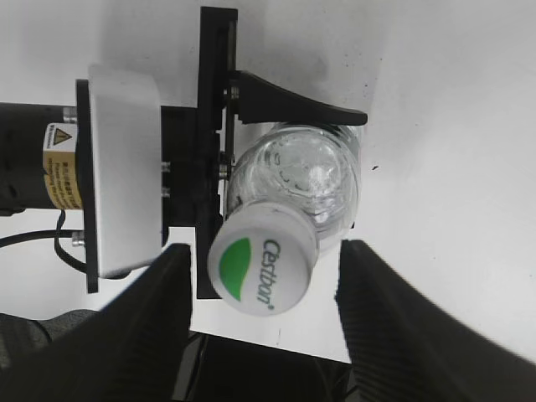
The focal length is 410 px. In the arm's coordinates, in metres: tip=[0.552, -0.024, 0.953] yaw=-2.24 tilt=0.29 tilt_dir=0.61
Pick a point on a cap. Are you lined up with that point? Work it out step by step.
Cap: pixel (261, 270)
Going straight down, the gripper lands at: (266, 271)
Offset right in the image ≈ -0.001 m
Offset up in the image ≈ 0.001 m
Image right, in the arm's axes = (cos(yaw), sin(yaw)) = (cos(-2.24), sin(-2.24)) = (-0.620, -0.784)
Image up, in the arm's axes = (-sin(yaw), cos(yaw)) = (0.784, -0.620)
Move = offset right × image right + offset up × image up = -0.001 × (-0.620, -0.784) + 0.001 × (0.784, -0.620) = (0.001, 0.000) m
Goal = tip + move = (0.552, -0.024) + (0.001, 0.000) = (0.553, -0.024) m
Length of the move = √(0.001² + 0.000²) = 0.001 m
Lined up (within 0.02 m)? 0.001 < 0.02, so yes
